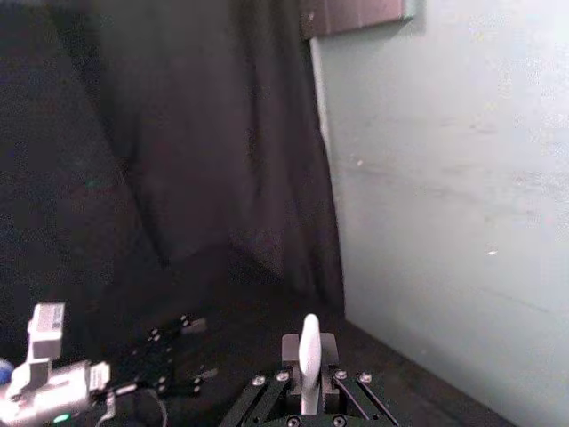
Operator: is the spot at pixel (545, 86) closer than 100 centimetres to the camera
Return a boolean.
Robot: true
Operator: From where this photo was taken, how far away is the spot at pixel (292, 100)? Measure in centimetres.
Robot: 86.6 centimetres
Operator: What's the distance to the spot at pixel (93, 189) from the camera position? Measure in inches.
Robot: 30.3 inches
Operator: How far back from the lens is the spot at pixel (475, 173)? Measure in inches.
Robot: 25.9 inches
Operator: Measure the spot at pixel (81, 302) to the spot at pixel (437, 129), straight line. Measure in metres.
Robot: 0.879 metres
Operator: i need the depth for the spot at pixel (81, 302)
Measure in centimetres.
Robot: 82.4 centimetres
